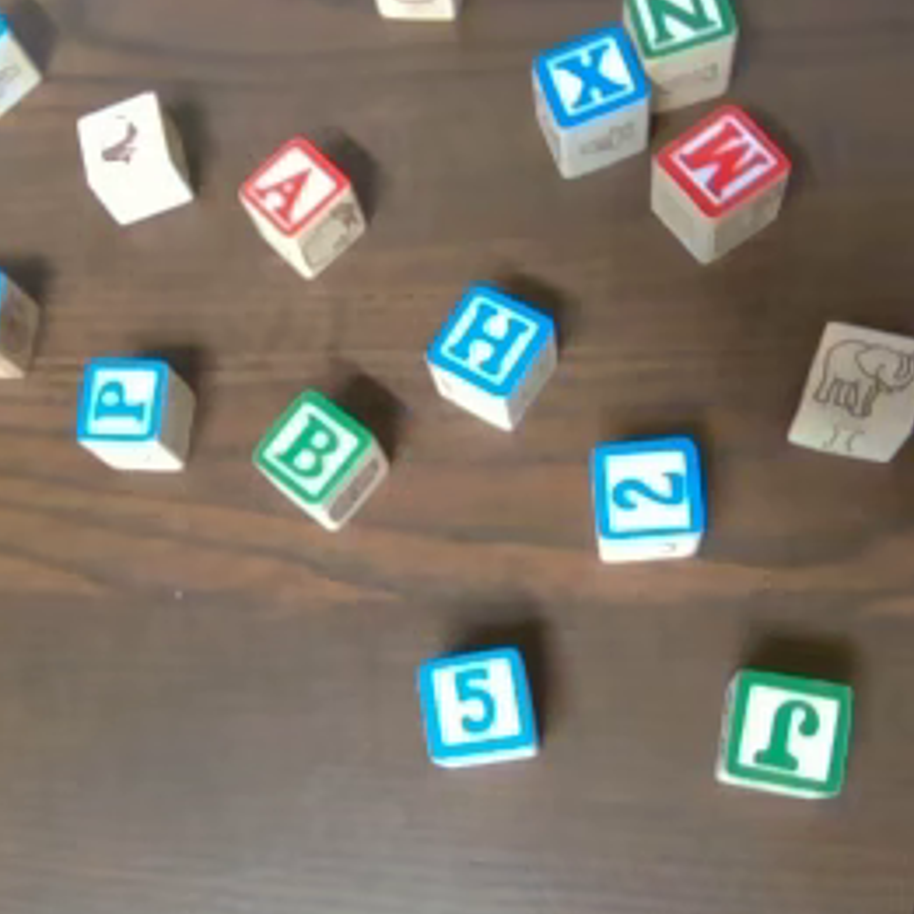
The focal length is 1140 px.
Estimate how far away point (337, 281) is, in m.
0.409
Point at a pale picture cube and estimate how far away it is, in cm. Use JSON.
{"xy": [873, 365], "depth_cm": 32.4}
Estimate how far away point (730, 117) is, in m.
0.352
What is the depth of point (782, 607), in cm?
34.5
